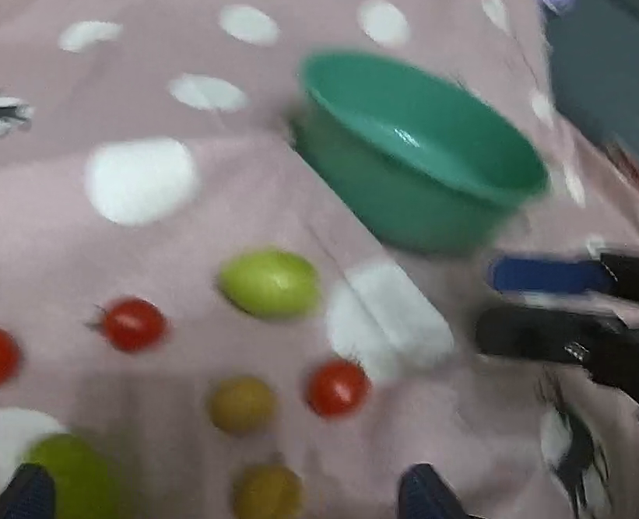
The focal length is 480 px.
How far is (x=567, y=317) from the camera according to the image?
0.140 metres

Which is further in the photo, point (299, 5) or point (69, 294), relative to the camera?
point (299, 5)

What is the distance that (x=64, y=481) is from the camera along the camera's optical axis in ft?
0.431

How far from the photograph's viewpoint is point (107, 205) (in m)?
0.267

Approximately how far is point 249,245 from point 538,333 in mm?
179

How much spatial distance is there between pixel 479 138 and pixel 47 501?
17.10 inches

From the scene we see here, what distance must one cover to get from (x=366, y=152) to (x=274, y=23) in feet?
1.296

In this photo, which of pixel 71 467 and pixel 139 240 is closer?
pixel 71 467

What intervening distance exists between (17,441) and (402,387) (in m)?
0.178

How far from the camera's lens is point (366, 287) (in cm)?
26.4

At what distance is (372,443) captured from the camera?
0.213m

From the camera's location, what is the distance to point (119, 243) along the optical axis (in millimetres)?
254

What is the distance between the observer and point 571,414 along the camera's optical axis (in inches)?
10.82

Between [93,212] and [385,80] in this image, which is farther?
[385,80]

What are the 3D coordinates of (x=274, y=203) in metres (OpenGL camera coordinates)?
(-0.028, 0.036, -0.303)

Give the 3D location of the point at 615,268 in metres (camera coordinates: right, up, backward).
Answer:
(0.140, 0.002, -0.195)

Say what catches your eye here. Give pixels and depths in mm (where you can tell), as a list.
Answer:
- bowl (419, 156)
- fruit (268, 496): 166 mm

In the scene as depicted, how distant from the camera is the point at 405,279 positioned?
0.264 metres
